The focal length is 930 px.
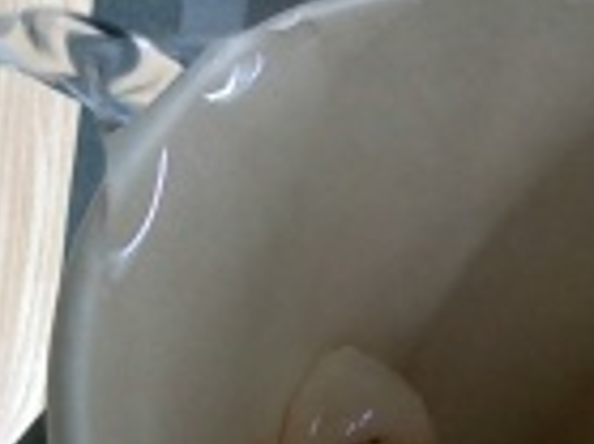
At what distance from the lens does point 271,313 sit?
107 millimetres

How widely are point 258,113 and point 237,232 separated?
0.01m

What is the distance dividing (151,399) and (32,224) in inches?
15.73

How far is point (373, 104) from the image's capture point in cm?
10.0

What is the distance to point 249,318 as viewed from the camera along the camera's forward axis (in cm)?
10.2

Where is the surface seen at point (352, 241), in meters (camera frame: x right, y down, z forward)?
(0.007, 0.002, 0.114)

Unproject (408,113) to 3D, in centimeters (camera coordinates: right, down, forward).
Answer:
(1.2, -1.2, 10.2)

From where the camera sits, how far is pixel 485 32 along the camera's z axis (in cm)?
9.7

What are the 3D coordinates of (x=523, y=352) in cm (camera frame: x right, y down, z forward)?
(3.4, 2.0, 13.5)

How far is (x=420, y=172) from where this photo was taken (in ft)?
0.36

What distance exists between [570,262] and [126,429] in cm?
6.6

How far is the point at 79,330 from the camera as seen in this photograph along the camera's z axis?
74mm

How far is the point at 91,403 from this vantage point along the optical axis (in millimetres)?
72

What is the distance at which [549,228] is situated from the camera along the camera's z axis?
118mm

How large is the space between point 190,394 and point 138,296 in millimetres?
14

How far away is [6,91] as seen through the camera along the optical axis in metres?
0.44
